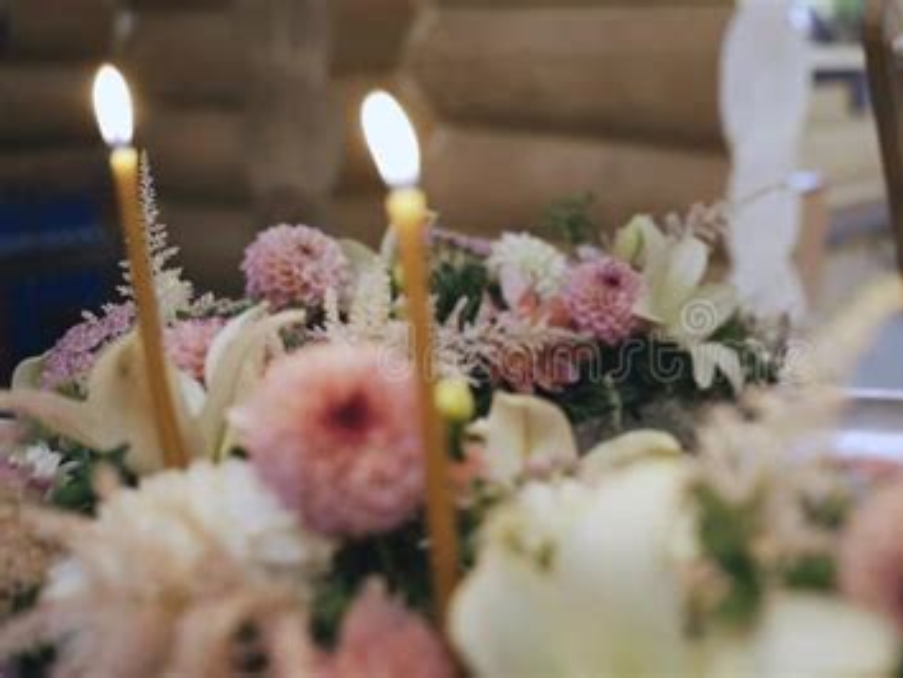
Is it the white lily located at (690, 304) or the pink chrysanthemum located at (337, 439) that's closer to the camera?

The pink chrysanthemum, it seems.

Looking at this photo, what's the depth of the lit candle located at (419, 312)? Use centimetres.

Looks like 52.0 cm.

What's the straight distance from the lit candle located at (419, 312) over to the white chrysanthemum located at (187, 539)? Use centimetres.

roughly 8.5 cm

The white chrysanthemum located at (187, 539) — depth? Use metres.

Maybe 0.537 m.

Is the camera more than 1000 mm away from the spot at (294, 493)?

nope

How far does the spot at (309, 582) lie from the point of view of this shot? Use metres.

It's roughly 0.550 m from the lens.

